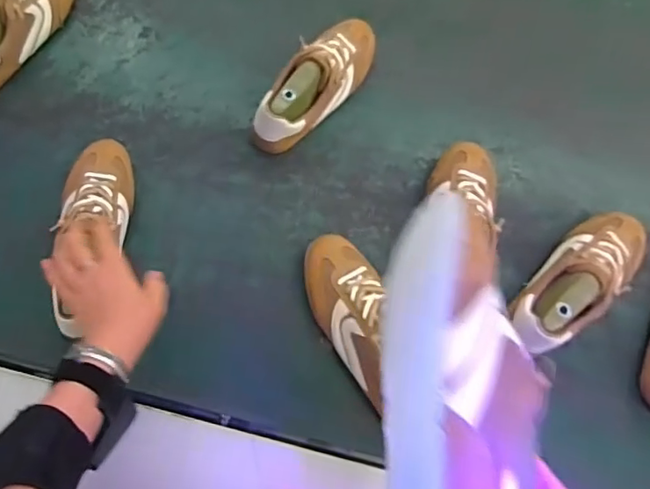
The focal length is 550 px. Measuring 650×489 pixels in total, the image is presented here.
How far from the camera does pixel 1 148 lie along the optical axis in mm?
685

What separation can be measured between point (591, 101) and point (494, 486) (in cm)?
88.5

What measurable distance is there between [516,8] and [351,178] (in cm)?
48.9

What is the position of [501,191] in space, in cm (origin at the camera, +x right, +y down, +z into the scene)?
(23.6, -7.6, 81.3)

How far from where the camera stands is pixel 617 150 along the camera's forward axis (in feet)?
3.128

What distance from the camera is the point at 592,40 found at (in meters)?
1.044

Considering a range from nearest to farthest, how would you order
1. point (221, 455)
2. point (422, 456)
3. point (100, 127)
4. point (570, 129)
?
point (422, 456), point (221, 455), point (100, 127), point (570, 129)

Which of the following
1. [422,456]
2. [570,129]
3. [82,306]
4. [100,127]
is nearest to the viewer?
[422,456]

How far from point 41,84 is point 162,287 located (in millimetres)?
403

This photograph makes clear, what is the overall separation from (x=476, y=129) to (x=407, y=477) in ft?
2.007

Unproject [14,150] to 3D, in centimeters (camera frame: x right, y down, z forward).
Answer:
(-42.8, -13.0, 68.6)

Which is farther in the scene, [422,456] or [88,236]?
[88,236]

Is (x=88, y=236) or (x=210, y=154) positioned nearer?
(x=88, y=236)

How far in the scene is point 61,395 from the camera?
42.3 cm

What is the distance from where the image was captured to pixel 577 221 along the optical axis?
2.708 ft

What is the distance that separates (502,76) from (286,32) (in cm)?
42.4

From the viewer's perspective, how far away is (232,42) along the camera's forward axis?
0.783 metres

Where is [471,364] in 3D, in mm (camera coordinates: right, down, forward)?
(90, 76, 376)

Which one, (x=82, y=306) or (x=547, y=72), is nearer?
(x=82, y=306)

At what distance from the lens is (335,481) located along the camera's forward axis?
59.5 centimetres

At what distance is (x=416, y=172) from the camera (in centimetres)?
80.5

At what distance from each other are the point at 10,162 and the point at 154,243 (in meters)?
0.239

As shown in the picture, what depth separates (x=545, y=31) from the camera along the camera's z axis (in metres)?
1.022
